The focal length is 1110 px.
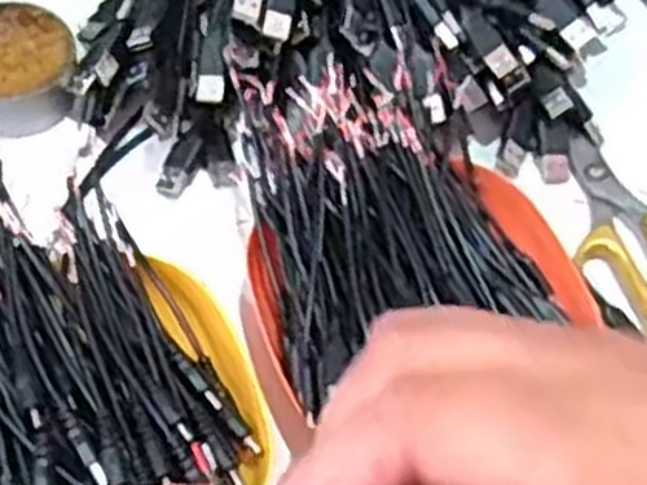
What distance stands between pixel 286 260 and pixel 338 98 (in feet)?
0.26

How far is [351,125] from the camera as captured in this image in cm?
48.1

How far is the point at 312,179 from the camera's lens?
470 mm

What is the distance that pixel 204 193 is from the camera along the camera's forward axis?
516 mm

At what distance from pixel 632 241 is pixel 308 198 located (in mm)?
158

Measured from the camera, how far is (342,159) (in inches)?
18.64

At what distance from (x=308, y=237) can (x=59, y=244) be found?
0.334 feet

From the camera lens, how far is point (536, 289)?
0.47m

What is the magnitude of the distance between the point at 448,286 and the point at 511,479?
23.8 centimetres

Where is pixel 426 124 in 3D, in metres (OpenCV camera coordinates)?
(0.046, -0.053, 0.503)

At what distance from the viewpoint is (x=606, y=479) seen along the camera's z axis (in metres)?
0.20

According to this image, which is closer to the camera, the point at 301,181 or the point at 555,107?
the point at 301,181

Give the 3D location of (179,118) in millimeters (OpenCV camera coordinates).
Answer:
(-69, -59, 527)

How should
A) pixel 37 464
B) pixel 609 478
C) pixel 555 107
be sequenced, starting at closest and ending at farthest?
pixel 609 478
pixel 37 464
pixel 555 107

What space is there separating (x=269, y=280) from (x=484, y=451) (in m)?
0.26

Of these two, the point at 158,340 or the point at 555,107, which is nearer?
the point at 158,340

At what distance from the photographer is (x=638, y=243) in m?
0.52

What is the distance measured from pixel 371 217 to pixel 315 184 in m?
0.03

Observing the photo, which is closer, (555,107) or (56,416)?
(56,416)

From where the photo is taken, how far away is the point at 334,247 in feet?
1.49

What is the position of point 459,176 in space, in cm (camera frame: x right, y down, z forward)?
(6.0, -2.9, 50.1)

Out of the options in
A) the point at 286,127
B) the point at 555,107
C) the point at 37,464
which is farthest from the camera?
the point at 555,107

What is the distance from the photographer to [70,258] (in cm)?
44.2
